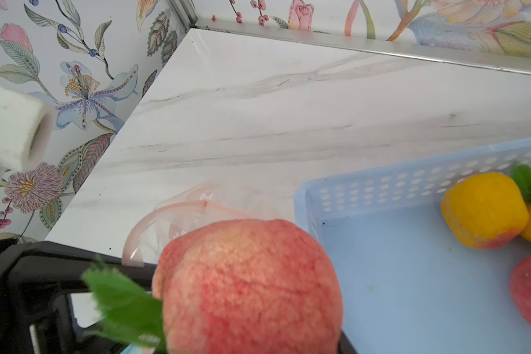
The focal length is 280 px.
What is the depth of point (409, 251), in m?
0.294
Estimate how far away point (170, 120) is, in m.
0.499
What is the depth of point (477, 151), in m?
0.238
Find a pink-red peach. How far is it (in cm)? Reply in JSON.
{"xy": [250, 317], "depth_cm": 7.0}
